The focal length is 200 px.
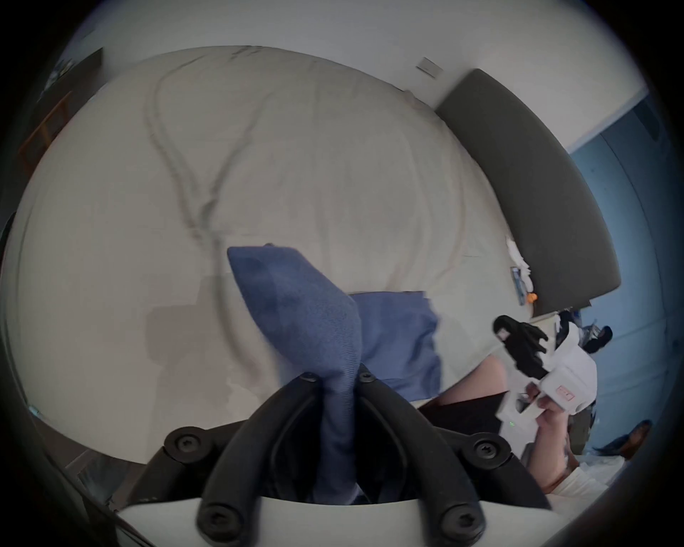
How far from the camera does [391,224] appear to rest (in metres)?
0.388

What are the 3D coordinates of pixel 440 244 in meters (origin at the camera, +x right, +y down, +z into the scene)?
(0.234, -0.072, 0.443)

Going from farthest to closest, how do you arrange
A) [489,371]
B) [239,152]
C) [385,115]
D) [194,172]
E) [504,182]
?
[504,182] → [385,115] → [489,371] → [239,152] → [194,172]

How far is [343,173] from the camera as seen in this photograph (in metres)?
0.383

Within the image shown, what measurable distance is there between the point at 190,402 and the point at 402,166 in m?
0.652

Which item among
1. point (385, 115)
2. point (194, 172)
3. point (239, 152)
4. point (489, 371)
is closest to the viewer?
point (194, 172)

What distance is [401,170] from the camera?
1.565ft

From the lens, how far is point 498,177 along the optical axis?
770 mm

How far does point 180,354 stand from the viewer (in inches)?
7.17

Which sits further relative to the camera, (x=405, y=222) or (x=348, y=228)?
(x=405, y=222)

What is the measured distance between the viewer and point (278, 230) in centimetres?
28.7

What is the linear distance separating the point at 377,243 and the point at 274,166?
0.770ft

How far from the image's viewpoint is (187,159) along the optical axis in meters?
0.253

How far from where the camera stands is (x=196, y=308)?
20.8 cm

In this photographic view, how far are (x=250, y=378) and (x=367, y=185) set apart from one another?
0.403 m

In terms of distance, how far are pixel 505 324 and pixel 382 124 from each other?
0.660 m

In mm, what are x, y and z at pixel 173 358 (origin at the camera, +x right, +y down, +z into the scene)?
(-206, 102, 177)

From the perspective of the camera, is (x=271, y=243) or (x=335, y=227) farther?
(x=335, y=227)

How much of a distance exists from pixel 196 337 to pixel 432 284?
410 millimetres

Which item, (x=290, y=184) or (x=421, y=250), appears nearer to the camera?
(x=290, y=184)

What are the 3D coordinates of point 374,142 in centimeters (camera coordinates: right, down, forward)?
(9.0, -36.5, 48.0)

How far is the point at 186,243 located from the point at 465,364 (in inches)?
22.08

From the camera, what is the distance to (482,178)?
82.5cm
